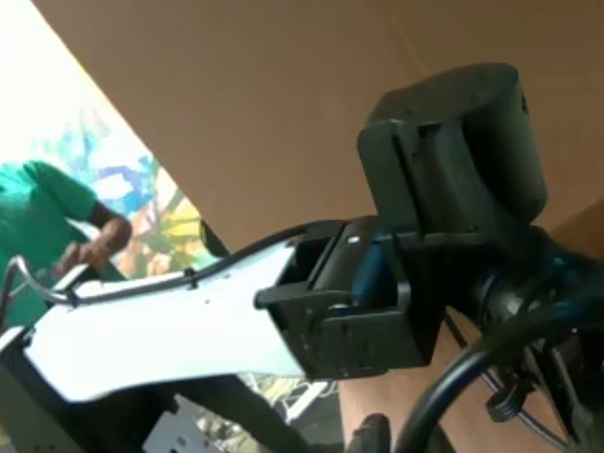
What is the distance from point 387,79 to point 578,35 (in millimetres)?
300

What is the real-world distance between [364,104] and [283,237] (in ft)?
2.00

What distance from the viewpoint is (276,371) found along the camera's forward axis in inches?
12.84

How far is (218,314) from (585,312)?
0.24 metres

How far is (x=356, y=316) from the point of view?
0.28m

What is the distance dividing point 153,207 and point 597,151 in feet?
6.34

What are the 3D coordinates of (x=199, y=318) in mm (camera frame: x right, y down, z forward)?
(-51, 47, 334)

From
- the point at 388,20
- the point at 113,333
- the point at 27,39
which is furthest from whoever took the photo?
the point at 27,39

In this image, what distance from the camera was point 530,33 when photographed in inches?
34.68

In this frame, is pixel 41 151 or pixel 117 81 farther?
pixel 41 151

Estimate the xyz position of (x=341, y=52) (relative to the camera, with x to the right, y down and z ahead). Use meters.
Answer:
(0.059, -0.249, 0.890)

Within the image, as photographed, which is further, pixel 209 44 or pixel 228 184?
pixel 228 184

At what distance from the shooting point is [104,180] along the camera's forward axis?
252.1 cm

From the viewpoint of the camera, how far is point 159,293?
361 mm

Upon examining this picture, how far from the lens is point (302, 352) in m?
0.31

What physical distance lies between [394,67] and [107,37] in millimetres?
391

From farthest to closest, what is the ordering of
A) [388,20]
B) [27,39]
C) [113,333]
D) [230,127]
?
[27,39] → [230,127] → [388,20] → [113,333]

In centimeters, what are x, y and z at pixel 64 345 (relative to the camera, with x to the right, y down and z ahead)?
(-13.7, 7.0, 39.4)

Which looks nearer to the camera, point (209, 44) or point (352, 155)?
point (209, 44)

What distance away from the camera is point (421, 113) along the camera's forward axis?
0.780ft

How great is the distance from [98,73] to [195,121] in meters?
0.14

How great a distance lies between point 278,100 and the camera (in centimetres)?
91.5

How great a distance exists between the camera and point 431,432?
0.274ft
